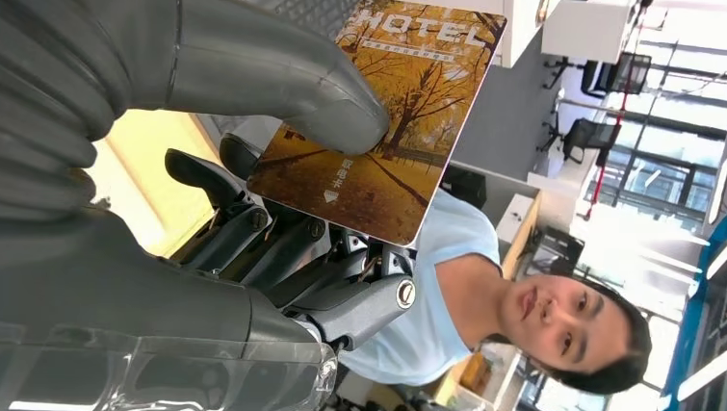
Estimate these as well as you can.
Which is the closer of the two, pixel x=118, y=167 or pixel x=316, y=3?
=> pixel x=118, y=167
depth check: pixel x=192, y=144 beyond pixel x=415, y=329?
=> no
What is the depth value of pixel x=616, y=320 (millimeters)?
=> around 615 mm
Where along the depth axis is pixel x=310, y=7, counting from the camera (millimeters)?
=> around 585 mm
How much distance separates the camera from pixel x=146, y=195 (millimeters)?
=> around 492 mm
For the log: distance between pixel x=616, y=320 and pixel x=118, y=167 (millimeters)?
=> around 703 mm
